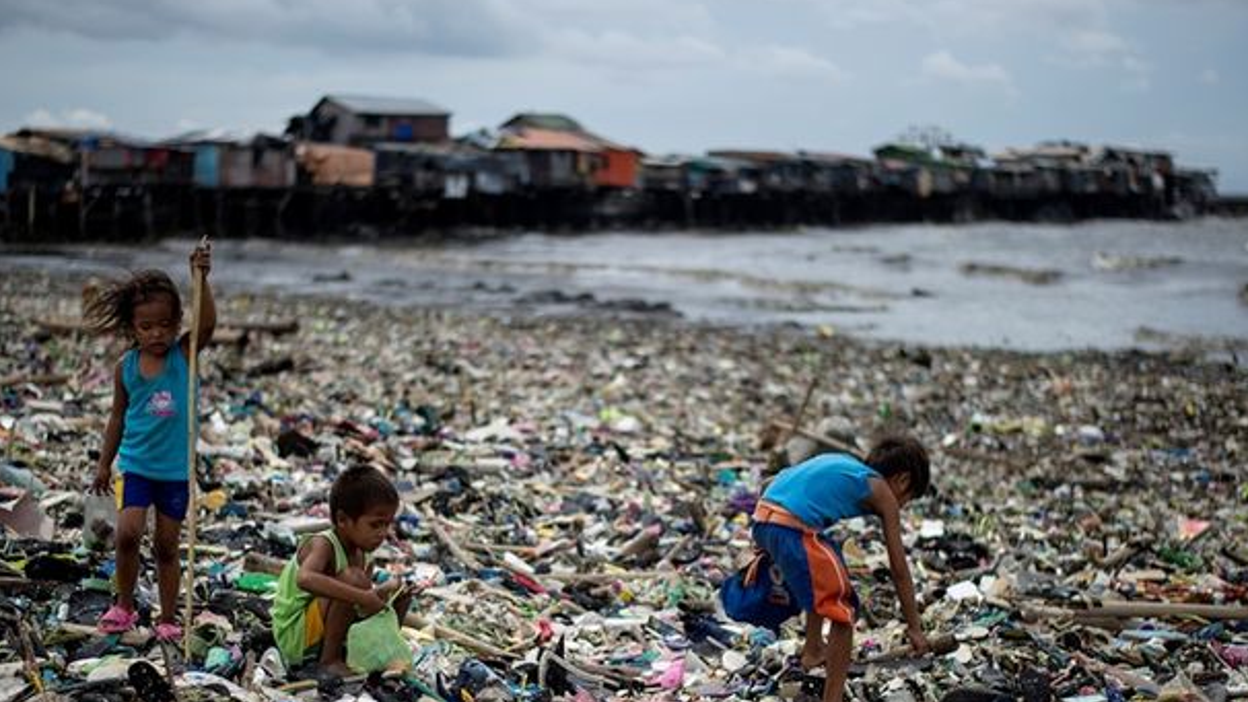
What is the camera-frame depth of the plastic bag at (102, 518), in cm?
571.5
